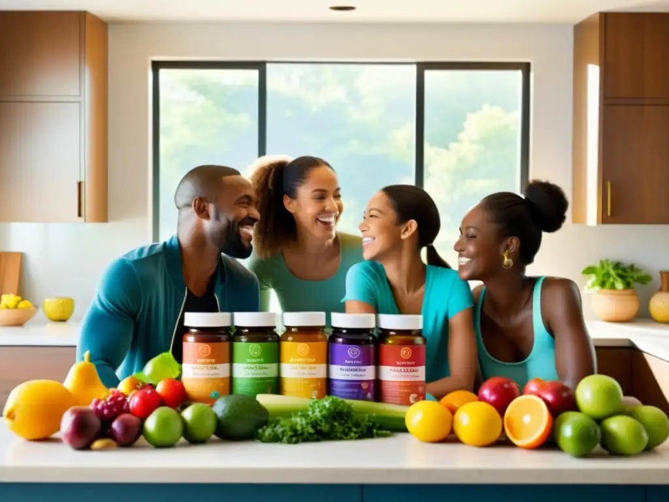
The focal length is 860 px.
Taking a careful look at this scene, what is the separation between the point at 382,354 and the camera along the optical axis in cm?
170

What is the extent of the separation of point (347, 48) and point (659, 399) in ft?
7.19

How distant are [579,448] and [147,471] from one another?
732mm

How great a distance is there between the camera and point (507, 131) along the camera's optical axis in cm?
444

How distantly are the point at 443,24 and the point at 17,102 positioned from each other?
6.84 feet

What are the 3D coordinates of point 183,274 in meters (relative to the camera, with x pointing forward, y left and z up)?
(2.12, 0.37, -0.06)

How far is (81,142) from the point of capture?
4059 millimetres

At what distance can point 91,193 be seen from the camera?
4125 millimetres

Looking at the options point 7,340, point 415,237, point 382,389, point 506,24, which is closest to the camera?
point 382,389

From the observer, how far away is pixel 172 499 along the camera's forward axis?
4.81 ft

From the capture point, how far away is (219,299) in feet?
7.06

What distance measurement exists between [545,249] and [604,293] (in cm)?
38

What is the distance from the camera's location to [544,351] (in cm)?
198

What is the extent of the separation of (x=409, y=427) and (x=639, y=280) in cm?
294

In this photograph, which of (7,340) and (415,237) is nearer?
(415,237)

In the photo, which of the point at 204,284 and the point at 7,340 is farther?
the point at 7,340

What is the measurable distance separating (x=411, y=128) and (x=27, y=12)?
1931mm

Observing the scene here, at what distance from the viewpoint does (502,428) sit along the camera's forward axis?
162 cm

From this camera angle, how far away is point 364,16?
162 inches

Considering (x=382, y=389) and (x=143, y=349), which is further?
(x=143, y=349)

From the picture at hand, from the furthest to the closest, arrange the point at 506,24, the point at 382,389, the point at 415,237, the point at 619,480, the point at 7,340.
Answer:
the point at 506,24 > the point at 7,340 > the point at 415,237 > the point at 382,389 > the point at 619,480

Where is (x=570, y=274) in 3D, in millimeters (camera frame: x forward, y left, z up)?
(4344, -1184, -117)

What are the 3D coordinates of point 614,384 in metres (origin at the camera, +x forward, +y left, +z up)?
(1.57, -0.51, -0.24)
